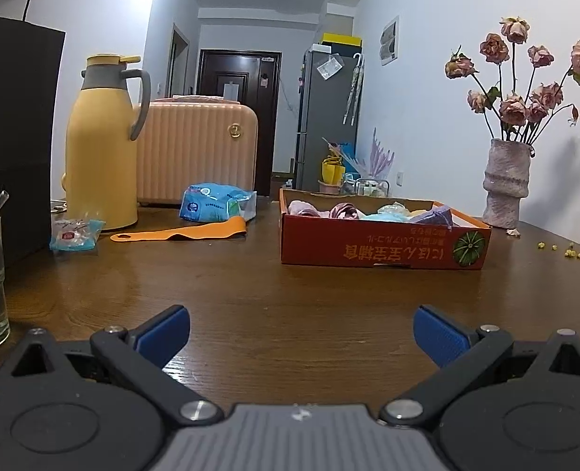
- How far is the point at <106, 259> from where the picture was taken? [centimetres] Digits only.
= 43.9
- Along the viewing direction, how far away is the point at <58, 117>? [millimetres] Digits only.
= 2522
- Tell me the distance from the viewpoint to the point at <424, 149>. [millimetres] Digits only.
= 1825
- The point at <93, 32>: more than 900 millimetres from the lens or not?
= yes
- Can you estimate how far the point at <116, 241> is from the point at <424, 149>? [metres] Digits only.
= 1.734
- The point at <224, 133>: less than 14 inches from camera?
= no
